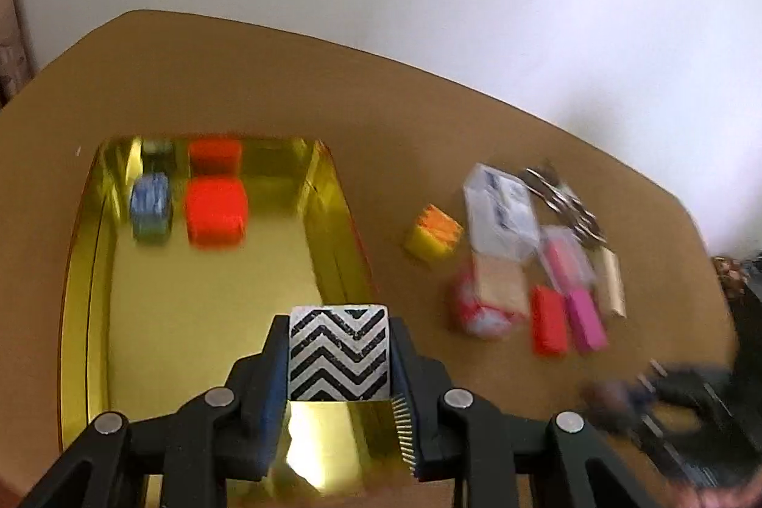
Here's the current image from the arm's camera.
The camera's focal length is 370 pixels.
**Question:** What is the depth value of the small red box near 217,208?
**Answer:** It's about 25.6 cm away.

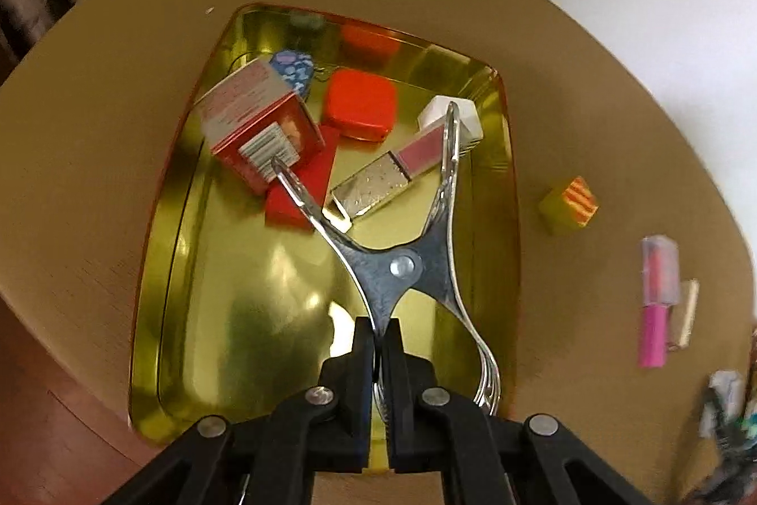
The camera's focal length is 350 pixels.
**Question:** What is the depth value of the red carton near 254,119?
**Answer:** It's about 14.1 cm away.

